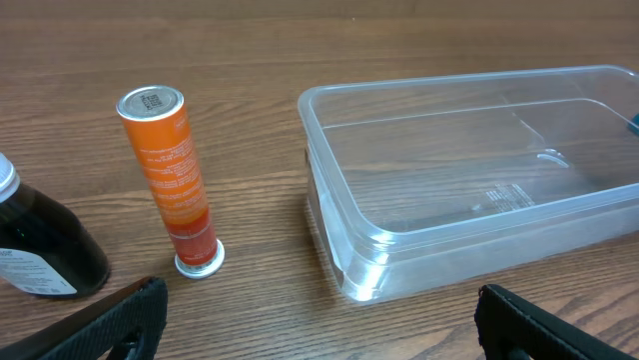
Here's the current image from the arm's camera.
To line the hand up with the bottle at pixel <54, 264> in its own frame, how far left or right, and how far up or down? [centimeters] 14.9 centimeters to the left, 4.9 centimeters down.
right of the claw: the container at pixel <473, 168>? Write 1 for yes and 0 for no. 1
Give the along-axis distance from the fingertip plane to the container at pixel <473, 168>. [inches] 9.3 inches.
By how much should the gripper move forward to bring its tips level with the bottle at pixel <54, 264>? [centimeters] 6.9 centimeters.
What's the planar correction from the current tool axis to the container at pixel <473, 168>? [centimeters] 15.8 centimeters to the right, 6.3 centimeters down.
